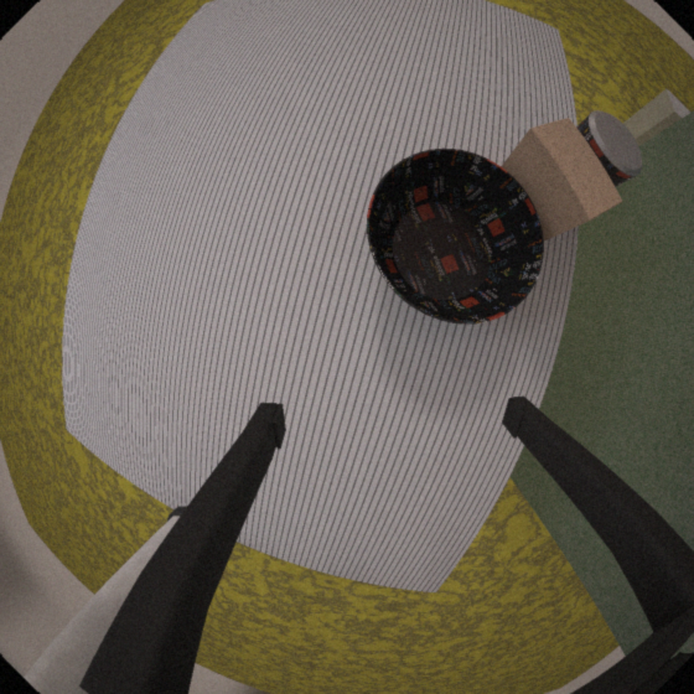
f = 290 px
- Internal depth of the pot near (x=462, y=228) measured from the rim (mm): 69 mm
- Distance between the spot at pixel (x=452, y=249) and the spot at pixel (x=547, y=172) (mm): 123 mm
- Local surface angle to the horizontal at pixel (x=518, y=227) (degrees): 76°
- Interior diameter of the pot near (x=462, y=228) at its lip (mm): 142 mm
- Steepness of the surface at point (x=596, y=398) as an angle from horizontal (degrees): 90°
